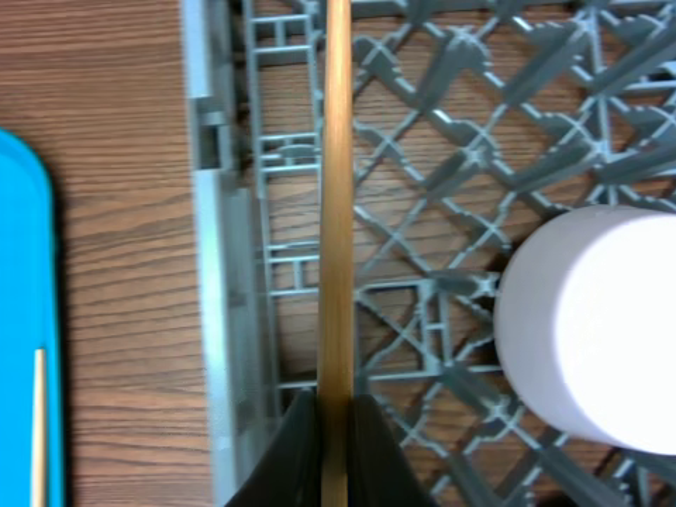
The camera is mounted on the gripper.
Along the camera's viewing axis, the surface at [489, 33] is 278mm out.
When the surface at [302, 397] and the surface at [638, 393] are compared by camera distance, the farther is the surface at [638, 393].
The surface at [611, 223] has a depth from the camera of 192mm.
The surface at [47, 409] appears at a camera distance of 267mm.
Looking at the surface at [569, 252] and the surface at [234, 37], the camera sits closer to the surface at [569, 252].
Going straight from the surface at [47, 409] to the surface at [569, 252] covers 296mm.
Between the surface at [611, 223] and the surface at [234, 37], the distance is 212mm.
